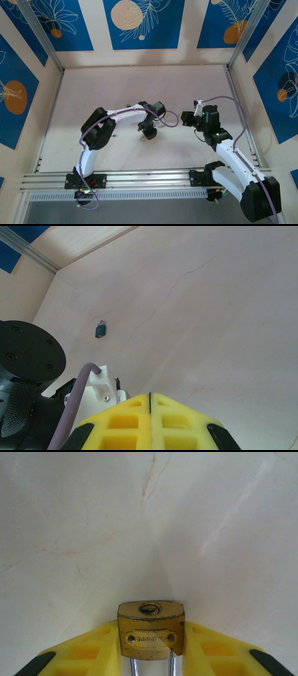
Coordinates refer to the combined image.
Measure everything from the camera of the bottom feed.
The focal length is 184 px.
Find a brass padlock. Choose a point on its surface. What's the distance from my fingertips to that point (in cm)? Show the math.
Where the fingertips would meet: pixel (152, 632), depth: about 9.4 cm
Brass padlock: pixel (150, 629), depth: about 7.7 cm
Ahead = object depth - fingertip depth = 7.7 - 9.4 = -1.7 cm
Right of the fingertips: about -0.1 cm
Down from the fingertips: about -0.7 cm
Total distance = sqrt(ahead^2 + right^2 + down^2) = sqrt((-1.7)^2 + (-0.1)^2 + (-0.7)^2) = 1.8 cm
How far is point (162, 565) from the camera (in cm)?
8.0
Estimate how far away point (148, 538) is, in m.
0.074
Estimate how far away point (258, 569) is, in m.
0.084
